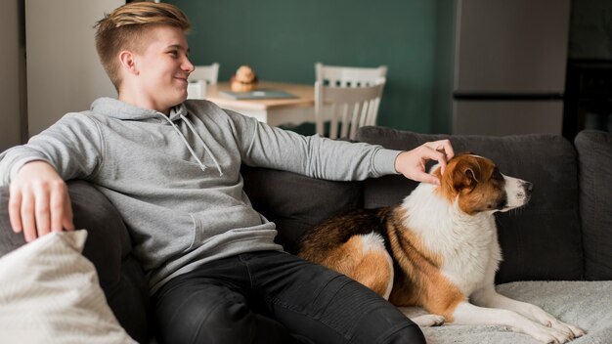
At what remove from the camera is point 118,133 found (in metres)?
1.95

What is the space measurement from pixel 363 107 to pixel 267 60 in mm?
1246

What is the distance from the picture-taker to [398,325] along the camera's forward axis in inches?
67.2

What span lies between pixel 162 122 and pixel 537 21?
10.2 ft

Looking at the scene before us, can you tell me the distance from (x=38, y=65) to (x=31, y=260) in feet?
5.95

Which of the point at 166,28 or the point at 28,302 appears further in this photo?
the point at 166,28

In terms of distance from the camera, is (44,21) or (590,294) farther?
(44,21)

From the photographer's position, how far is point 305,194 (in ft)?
7.48

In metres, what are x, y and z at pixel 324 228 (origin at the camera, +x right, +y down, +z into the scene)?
(0.05, 0.17, 2.23)

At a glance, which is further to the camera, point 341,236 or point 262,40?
point 262,40

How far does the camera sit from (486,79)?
452 centimetres

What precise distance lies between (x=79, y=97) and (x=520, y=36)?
105 inches

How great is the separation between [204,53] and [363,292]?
329 cm

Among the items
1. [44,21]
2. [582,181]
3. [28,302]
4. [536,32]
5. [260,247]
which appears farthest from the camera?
[536,32]

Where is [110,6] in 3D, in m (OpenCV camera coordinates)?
(-0.81, -0.69, 3.12)

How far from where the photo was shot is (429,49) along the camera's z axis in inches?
204

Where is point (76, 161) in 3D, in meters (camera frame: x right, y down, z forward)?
(-0.55, -0.02, 1.80)

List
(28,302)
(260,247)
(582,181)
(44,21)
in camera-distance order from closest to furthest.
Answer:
(28,302) < (260,247) < (582,181) < (44,21)

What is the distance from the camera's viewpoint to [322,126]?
383 centimetres

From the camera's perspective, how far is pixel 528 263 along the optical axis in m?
2.34

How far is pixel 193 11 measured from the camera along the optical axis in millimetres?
4762

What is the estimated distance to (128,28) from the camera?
2.04m

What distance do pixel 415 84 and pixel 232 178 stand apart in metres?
3.32
